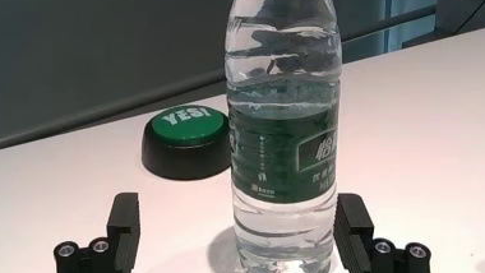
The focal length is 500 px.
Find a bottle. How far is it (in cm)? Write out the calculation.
Position in the image: (282, 98)
Edges: (226, 95), (338, 95)
Span in pixels = 338 - 226 = 112 px
Actual span: about 6.0 cm
Depth = focal length * actual span / span in pixels = 500 * 6.0 / 112 = 26.8 cm
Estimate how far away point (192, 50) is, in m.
1.141
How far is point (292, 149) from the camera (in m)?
0.265
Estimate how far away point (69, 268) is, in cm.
13.8
